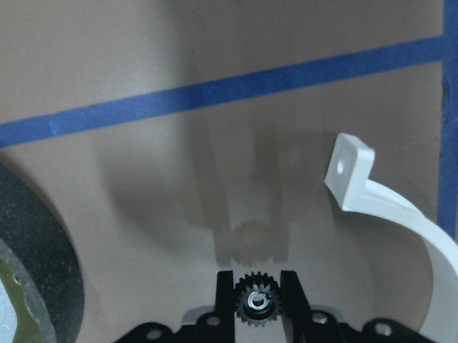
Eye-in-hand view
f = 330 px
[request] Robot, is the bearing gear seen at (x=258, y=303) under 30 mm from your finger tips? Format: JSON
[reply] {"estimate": true}
